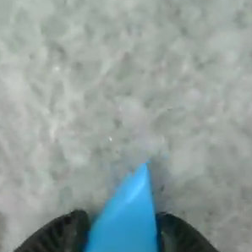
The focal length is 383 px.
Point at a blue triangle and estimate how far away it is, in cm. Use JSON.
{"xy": [125, 240], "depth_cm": 12.0}
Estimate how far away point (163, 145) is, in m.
0.13
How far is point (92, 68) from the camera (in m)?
0.11
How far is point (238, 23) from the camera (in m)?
0.12
